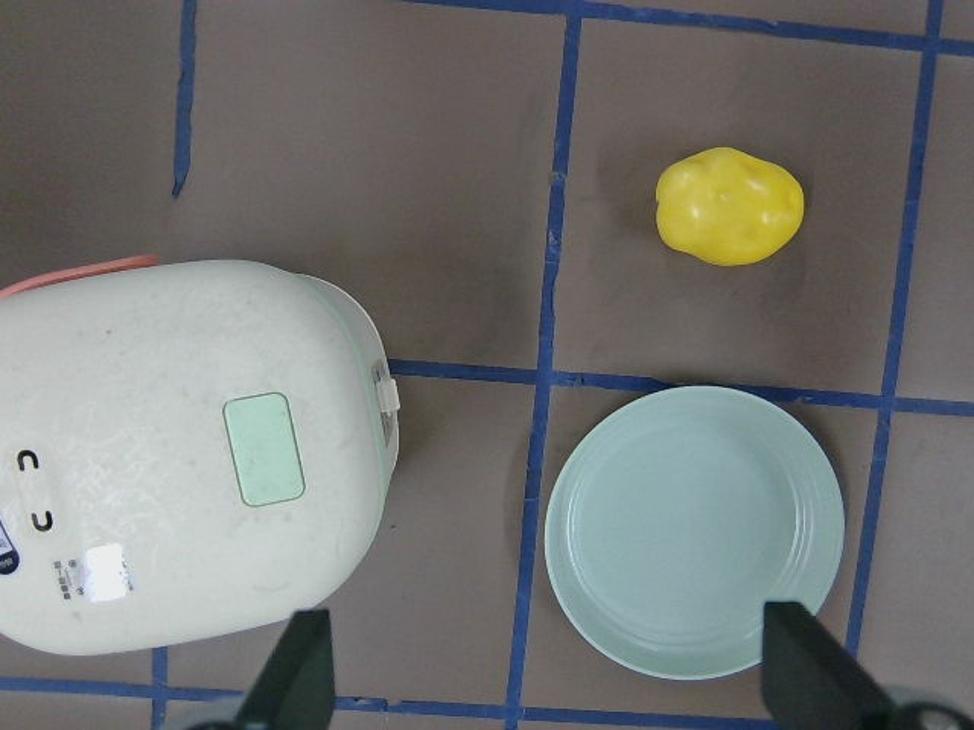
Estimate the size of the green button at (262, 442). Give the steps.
Physical size ≈ 4.5 cm
Endpoints: (253, 397), (276, 503)
Size in the image = √((276 − 253)² + (503 − 397)²) = 108 px
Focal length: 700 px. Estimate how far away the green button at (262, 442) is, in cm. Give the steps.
Depth = focal length × physical size ÷ size in the image = 700 × 4.5 ÷ 108 = 29.2 cm
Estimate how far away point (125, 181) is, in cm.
45.5
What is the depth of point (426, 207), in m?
0.464
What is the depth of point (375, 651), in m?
0.490
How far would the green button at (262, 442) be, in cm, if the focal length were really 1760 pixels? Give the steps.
Depth = focal length × physical size ÷ size in the image = 1760 × 4.5 ÷ 108 = 73.3 cm
